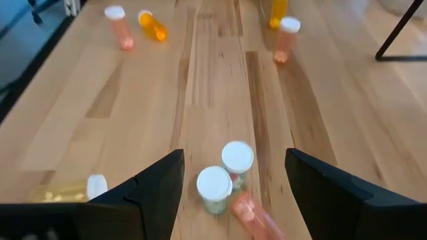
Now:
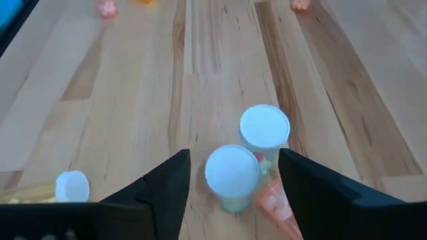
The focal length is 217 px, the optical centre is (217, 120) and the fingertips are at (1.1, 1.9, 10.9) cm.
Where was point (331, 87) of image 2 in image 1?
[295, 129]
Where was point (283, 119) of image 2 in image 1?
[250, 154]
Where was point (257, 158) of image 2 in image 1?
[232, 177]
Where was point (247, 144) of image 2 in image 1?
[226, 166]
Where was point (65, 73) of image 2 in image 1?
[89, 94]
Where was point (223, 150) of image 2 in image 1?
[210, 169]
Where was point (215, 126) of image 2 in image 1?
[205, 150]
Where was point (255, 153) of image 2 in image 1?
[230, 174]
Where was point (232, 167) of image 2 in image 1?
[214, 181]
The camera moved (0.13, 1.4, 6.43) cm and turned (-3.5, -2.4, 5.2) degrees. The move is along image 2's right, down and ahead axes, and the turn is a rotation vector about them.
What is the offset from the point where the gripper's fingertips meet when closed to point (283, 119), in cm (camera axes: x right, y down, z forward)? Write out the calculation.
Same point in image 1: (250, 154)
Lens distortion: small
With the camera's turn undone = (250, 154) rotated by (3.5, 2.4, -5.2) degrees = (261, 137)
Disparity in x = 261 - 283 = -22 px
Pixels from centre = 261 - 217 = 44 px
Depth = (focal length * move right - pixels from centre * move ahead) / disparity = (217 * 0.13 - 44 * 6.43) / (-22) = (28.21 - 282.92) / (-22) = -254.71 / (-22) = 11.6 cm
Right of the camera = (x - centre x) * depth / focal length = (283 - 217) * 11.6 / 217 = 3.5 cm
Down from the camera = (y - centre y) * depth / focal length = (119 - 120) * 11.6 / 217 = -0.1 cm
From the fingertips = (right, down, depth) - fingertips = (3.5, -0.1, 11.6) - (1.1, 1.9, 10.9) = (2.4, -2.0, 0.7) cm
Would the fingertips close on that exact spot? maybe
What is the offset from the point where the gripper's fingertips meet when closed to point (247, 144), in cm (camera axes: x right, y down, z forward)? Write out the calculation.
Same point in image 1: (226, 166)
Lens distortion: small
With the camera's turn undone = (226, 166) rotated by (3.5, 2.4, -5.2) degrees = (238, 151)
Disparity in x = 238 - 247 = -9 px, too small to triangulate
Depth ≈ 11.2 cm
Right of the camera = (x - centre x) * depth / focal length = (247 - 217) * 11.2 / 217 = 1.5 cm
Down from the camera = (y - centre y) * depth / focal length = (144 - 120) * 11.2 / 217 = 1.2 cm
From the fingertips = (right, down, depth) - fingertips = (1.5, 1.2, 11.2) - (1.1, 1.9, 10.9) = (0.4, -0.7, 0.3) cm
Would the fingertips close on that exact spot? yes
